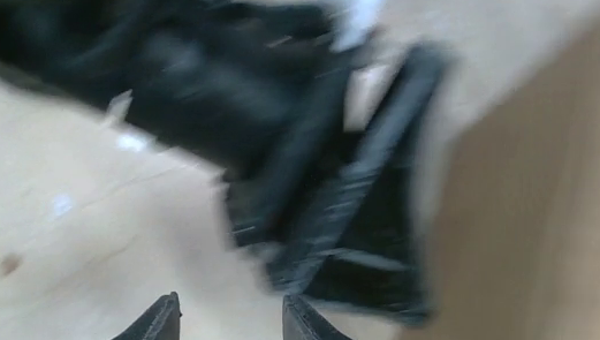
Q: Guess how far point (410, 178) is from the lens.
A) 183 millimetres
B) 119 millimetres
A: A
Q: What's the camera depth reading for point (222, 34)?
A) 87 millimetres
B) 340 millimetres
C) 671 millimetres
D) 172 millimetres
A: D
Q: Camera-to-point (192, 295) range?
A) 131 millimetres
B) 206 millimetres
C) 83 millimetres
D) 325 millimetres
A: D
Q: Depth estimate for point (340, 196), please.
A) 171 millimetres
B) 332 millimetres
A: A
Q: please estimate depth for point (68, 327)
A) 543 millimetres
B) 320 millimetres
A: B
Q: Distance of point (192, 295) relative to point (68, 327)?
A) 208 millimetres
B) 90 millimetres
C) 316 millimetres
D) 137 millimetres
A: B
